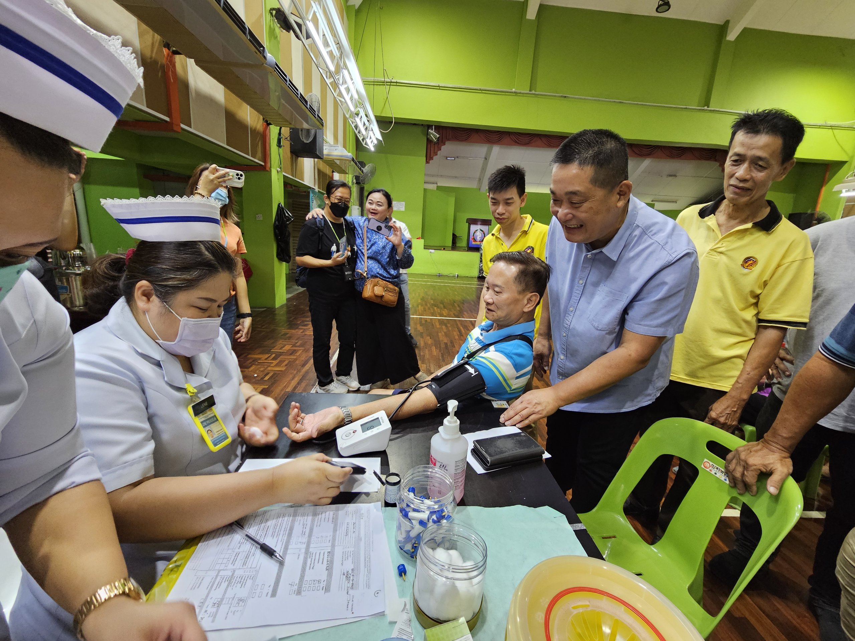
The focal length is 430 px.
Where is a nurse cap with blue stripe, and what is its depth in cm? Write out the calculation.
Position in the image: (168, 217)
Edge pixels: (101, 204), (219, 221)
Span in pixels = √((219 - 101)² + (221 - 204)²) = 119 px
Physical span ≈ 20.9 cm
Depth = focal length × physical span / span in pixels = 430 × 20.9 / 119 = 75.5 cm
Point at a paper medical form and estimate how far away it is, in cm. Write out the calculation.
Position in the image: (305, 572)
Edge pixels: (170, 592), (384, 550)
Span in pixels = √((384 - 170)² + (592 - 550)²) = 218 px
Physical span ≈ 29.2 cm
Depth = focal length × physical span / span in pixels = 430 × 29.2 / 218 = 57.6 cm
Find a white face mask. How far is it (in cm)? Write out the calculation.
Position in the image: (190, 335)
Edge pixels: (155, 335), (219, 333)
Span in pixels = √((219 - 155)² + (335 - 333)²) = 64 px
Physical span ≈ 11.6 cm
Depth = focal length × physical span / span in pixels = 430 × 11.6 / 64 = 77.9 cm
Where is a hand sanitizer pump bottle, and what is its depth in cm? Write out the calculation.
Position in the image: (451, 450)
Edge pixels: (448, 402), (456, 502)
Span in pixels = √((456 - 448)² + (502 - 402)²) = 100 px
Physical span ≈ 15.9 cm
Depth = focal length × physical span / span in pixels = 430 × 15.9 / 100 = 68.4 cm
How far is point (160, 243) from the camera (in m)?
0.77
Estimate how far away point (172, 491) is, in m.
0.62
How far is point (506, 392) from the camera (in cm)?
107.2
